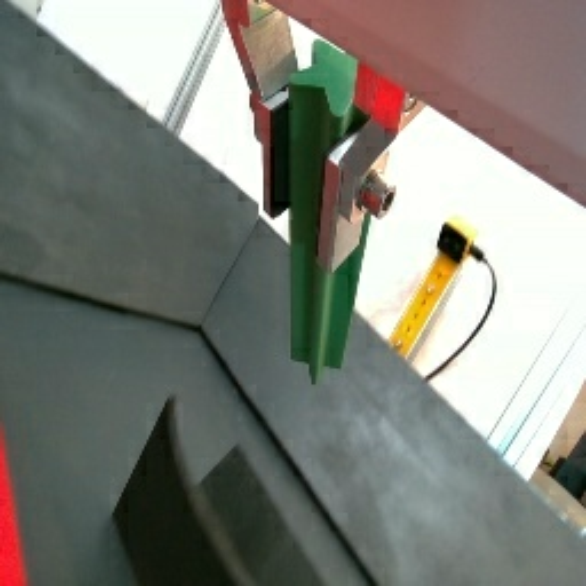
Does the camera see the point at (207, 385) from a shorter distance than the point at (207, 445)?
no

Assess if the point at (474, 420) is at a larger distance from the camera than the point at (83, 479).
yes

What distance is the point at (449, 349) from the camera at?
In this image, the depth of the point at (449, 349) is roughly 0.574 m.

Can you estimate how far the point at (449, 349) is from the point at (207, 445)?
The distance from the point at (207, 445) to the point at (449, 349) is 0.408 m.

